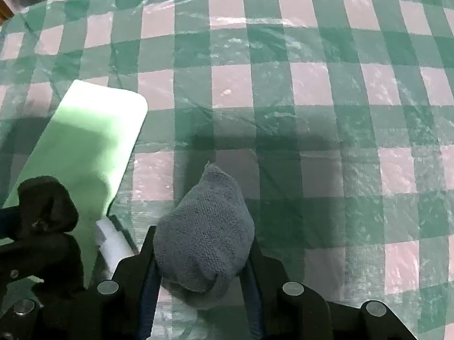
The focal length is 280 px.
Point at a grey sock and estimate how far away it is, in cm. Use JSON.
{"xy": [203, 241], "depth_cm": 8.8}
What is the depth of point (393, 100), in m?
0.175
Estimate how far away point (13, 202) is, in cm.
19.5
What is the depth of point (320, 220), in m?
0.170
